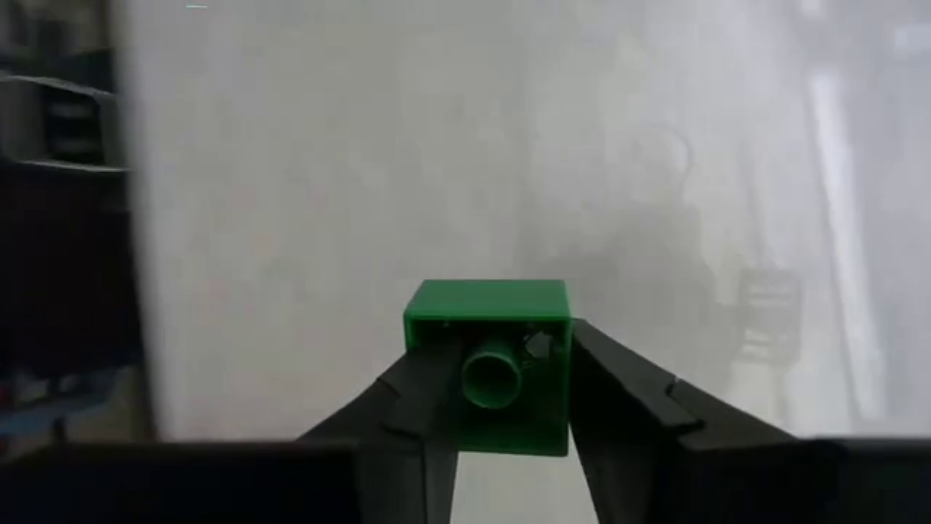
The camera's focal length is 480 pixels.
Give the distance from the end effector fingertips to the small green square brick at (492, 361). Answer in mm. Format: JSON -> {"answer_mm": 17}
